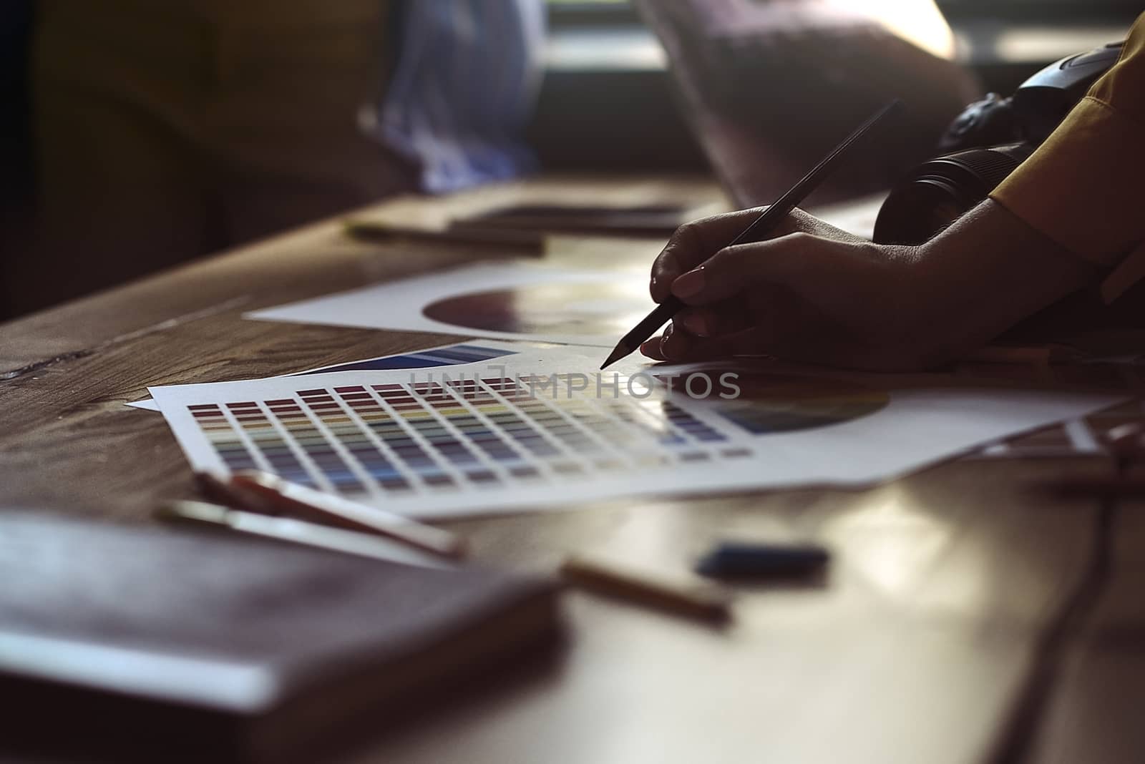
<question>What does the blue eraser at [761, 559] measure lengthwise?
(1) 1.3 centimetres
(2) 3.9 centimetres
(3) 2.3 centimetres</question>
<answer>(2)</answer>
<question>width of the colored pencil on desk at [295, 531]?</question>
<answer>0.7 centimetres</answer>
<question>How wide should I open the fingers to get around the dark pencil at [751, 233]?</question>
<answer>0.7 centimetres</answer>
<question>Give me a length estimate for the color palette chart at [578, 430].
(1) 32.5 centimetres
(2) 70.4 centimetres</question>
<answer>(1)</answer>
